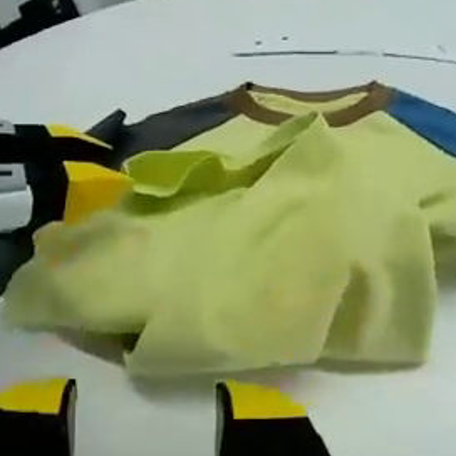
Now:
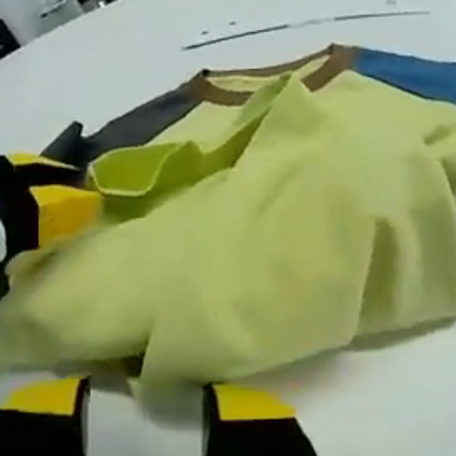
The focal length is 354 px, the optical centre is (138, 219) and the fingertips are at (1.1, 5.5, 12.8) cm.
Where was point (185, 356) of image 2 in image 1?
[174, 345]
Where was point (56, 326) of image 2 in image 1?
[70, 296]
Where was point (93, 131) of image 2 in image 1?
[134, 120]
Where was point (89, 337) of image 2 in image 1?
[97, 313]
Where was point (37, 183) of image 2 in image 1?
[72, 158]
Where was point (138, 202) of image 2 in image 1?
[163, 200]
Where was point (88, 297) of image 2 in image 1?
[102, 276]
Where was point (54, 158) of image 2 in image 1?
[92, 136]
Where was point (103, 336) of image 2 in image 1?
[109, 313]
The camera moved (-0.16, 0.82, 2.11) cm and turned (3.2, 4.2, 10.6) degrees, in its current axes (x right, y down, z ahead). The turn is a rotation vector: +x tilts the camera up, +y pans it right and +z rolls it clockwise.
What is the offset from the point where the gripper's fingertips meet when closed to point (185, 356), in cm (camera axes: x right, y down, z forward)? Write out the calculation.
Match in image 1: (174, 345)
Lens distortion: small
Corrected for the turn = (174, 345) rotated by (-3.2, -4.2, -10.6) degrees = (173, 360)
Disparity in x = 173 - 185 = -12 px
Pixels from centre = 173 - 138 = 35 px
Depth = (focal length · move right - pixels from centre · move ahead) / disparity = (354 · (-0.16) - 35 · 2.11) / (-12) = (-56.64 - 73.85) / (-12) = -130.49 / (-12) = 10.9 cm
Right of the camera ≈ 1.5 cm
Down from the camera ≈ 4.5 cm
From the fingertips = (right, down, depth) - fingertips = (1.5, 4.5, 10.9) - (1.1, 5.5, 12.8) = (0.4, -1.0, -1.9) cm
Between the fingers? maybe
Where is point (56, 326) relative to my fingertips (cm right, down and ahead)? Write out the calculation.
Match in image 1: (70, 296)
Lens distortion: small
Corrected for the turn = (70, 296) rotated by (-3.2, -4.2, -10.6) degrees = (59, 332)
Disparity in y = 332 - 326 = 6 px, too small to triangulate
Depth ≈ 15.6 cm
Right of the camera ≈ -3.8 cm
Down from the camera ≈ 5.0 cm
From the fingertips = (right, down, depth) - fingertips = (-3.8, 5.0, 15.6) - (1.1, 5.5, 12.8) = (-4.9, -0.5, 2.8) cm
Between the fingers? no
